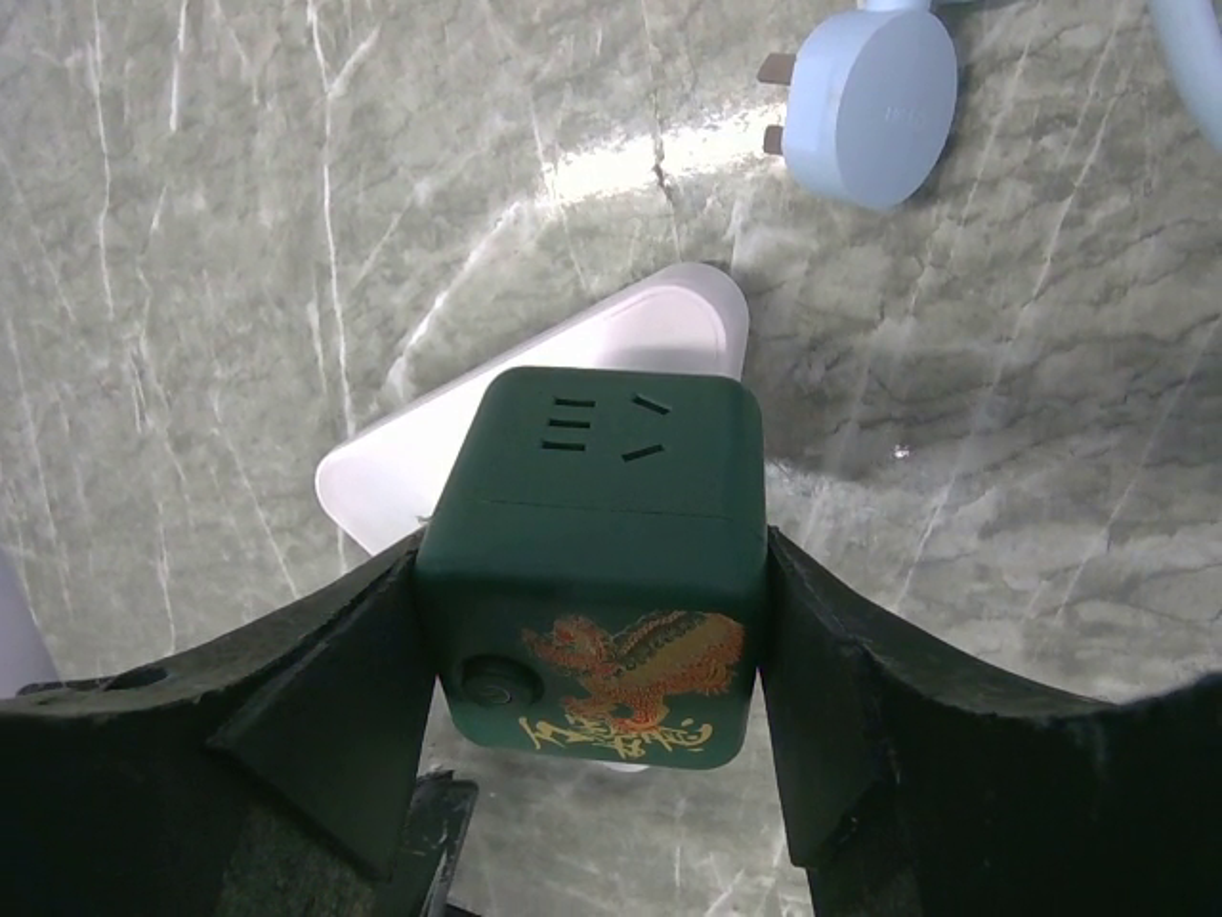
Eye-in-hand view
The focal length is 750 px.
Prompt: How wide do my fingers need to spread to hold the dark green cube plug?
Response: ~5.4 cm

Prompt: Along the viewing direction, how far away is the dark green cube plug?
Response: ~11.5 cm

